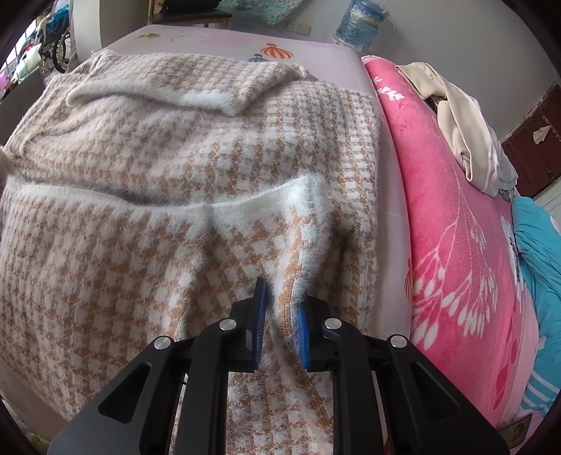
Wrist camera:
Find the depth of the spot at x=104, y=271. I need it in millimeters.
Measured from the camera, the spot at x=104, y=271 is 86 millimeters away.
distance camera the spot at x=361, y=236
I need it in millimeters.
The spot at x=361, y=236 has a depth from the camera of 129 millimeters.
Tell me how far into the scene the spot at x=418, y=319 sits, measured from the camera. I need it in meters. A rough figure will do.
Relative to the camera, the spot at x=418, y=319 sits at a depth of 0.15 meters.
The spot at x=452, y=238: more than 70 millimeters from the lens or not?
yes
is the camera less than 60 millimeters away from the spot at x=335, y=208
no
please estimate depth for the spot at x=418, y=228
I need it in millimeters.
The depth of the spot at x=418, y=228 is 185 millimeters.
